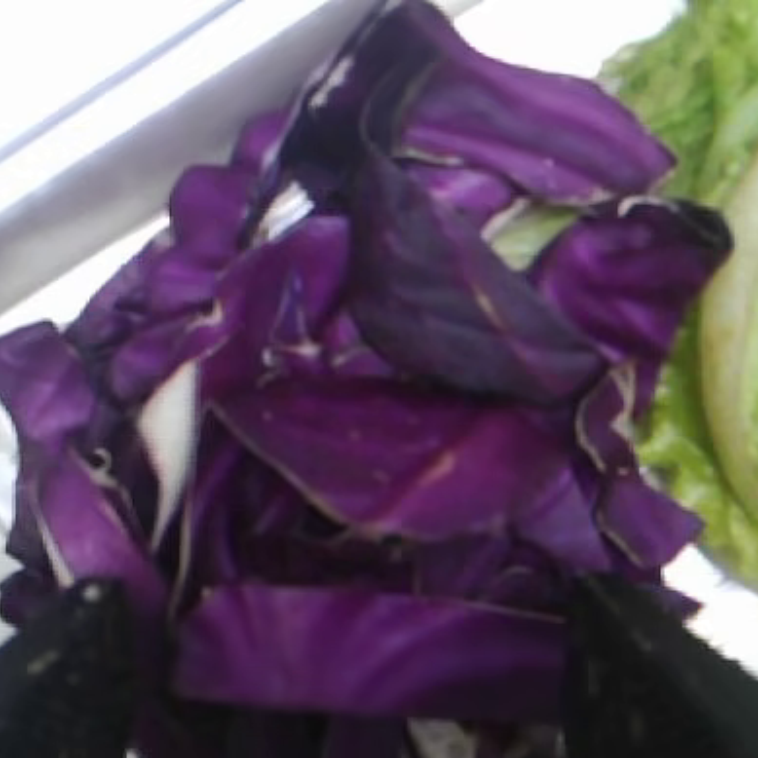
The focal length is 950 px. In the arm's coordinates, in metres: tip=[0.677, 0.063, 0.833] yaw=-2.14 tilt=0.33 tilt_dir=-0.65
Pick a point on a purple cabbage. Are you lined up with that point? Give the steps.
Purple cabbage: at (379, 490)
Spot straight below the gripper: (348, 634)
Error right in the picture ≈ 0.004 m
Error up in the picture ≈ 0.019 m
Picture right, in the arm's axes = (cos(yaw), sin(yaw)) = (cos(-2.14), sin(-2.14)) = (-0.539, -0.842)
Picture up, in the arm's axes = (-sin(yaw), cos(yaw)) = (0.842, -0.539)
Move = error right * picture right + error up * picture up = 0.004 * (-0.539, -0.842) + 0.019 * (0.842, -0.539) = (0.014, -0.014) m
New position = tip + move = (0.677, 0.063) + (0.014, -0.014) = (0.691, 0.049) m
Distance to move = sqrt(0.014^2 + (-0.014)^2) = 0.01980 m
Lined up (within 0.02 m)? 0.01980 < 0.02, so yes
